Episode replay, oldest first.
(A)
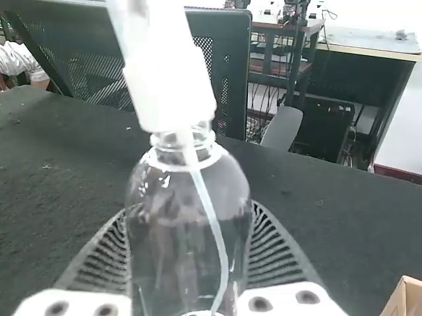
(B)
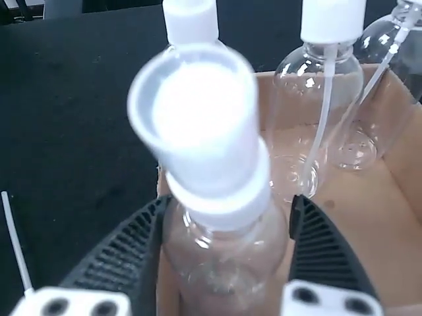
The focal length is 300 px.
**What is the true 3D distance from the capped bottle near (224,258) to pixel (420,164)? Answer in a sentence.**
I get 5.8 inches.

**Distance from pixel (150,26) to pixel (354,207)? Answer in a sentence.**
It's about 10.7 inches.

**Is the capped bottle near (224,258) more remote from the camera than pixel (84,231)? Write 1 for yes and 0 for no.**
0

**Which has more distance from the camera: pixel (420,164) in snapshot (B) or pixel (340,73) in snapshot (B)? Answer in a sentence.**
Pixel (420,164) in snapshot (B) is more distant.

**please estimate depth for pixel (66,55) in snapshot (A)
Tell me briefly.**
23.9 inches, roughly.

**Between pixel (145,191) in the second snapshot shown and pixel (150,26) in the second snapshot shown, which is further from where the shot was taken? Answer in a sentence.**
Pixel (150,26) in the second snapshot shown is deeper.

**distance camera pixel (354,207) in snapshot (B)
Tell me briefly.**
Depth: 7.4 inches.

